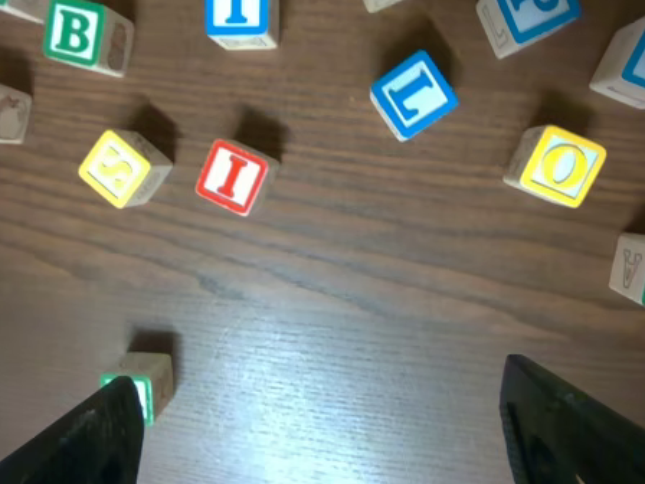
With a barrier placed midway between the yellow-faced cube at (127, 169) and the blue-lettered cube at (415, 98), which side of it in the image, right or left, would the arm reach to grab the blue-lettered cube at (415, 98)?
right
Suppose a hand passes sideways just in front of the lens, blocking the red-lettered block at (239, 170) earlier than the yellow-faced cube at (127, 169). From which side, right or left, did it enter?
right
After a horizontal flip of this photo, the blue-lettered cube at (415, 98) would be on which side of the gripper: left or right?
left
